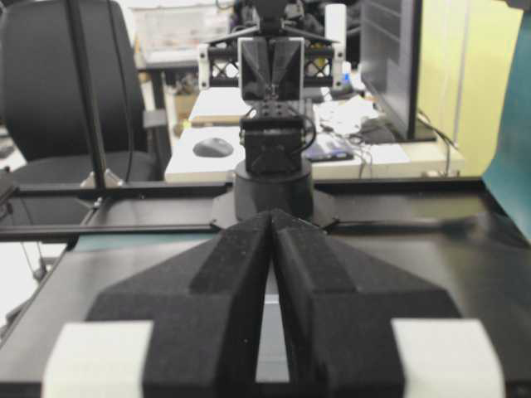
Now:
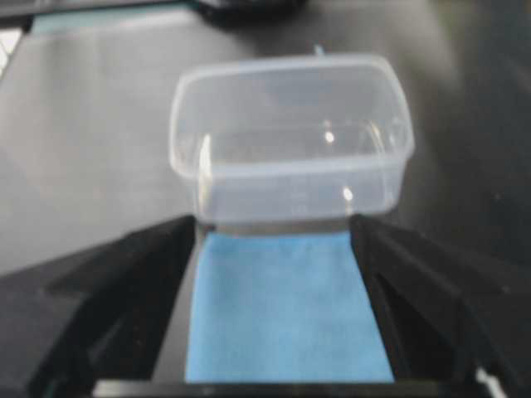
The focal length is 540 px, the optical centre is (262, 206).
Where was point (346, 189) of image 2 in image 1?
out of view
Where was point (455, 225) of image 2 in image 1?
out of view
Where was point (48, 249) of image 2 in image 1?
out of view
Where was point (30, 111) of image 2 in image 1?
[61, 320]
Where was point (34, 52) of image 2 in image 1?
[74, 266]
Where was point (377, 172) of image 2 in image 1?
out of view
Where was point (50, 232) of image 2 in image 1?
out of view
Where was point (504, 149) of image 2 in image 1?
out of view
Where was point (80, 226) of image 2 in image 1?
out of view
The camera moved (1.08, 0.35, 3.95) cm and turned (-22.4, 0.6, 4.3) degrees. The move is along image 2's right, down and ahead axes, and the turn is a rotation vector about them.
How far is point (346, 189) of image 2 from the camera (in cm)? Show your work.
Match in image 1: out of view, so can't triangulate
Depth by eye ≈ 40.0 cm
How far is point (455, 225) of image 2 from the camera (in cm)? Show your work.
Match in image 1: out of view, so can't triangulate
Depth by eye ≈ 39.6 cm
